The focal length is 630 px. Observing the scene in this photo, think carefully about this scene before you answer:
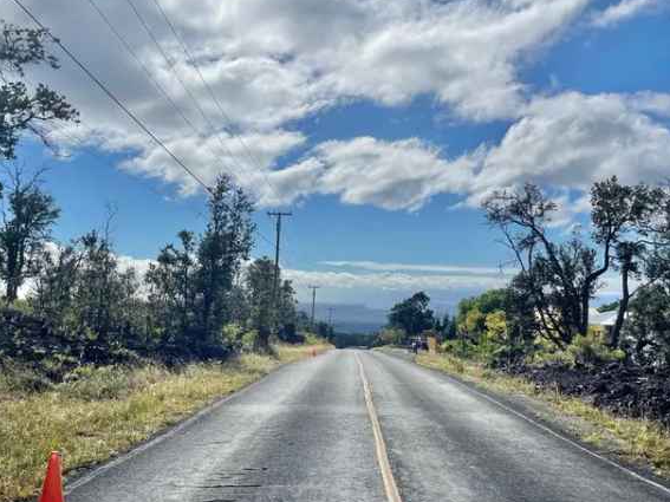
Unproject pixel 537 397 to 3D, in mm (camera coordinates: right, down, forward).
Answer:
(6621, 4800, 20467)

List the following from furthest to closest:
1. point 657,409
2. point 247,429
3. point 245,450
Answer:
point 657,409 > point 247,429 > point 245,450

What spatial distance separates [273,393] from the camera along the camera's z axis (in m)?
19.9

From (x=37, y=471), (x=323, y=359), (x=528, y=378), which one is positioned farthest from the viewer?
(x=323, y=359)

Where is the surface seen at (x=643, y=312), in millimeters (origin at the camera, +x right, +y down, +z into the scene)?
(15909, 3174, 31935)

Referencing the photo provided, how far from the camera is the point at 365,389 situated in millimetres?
21777

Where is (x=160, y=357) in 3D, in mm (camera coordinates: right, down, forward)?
(-7088, 4319, 26060)

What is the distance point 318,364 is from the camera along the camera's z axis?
37615 mm

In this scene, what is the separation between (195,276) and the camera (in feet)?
126

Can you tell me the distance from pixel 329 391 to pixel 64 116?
11524mm

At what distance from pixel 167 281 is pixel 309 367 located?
33.8 ft

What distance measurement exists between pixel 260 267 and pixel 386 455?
205ft

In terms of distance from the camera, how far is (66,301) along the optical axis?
29276 millimetres

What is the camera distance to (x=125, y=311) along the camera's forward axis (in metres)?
33.6

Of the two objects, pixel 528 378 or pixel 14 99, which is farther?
pixel 528 378

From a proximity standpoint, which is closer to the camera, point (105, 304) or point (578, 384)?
point (578, 384)

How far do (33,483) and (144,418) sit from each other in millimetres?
5385

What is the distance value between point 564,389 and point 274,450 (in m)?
14.3

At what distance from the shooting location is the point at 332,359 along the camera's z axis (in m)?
44.1

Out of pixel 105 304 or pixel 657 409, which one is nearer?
pixel 657 409

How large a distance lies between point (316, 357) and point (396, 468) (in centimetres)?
4209

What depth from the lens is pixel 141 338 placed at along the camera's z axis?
30261 mm

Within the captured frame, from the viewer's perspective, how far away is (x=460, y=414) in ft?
52.3
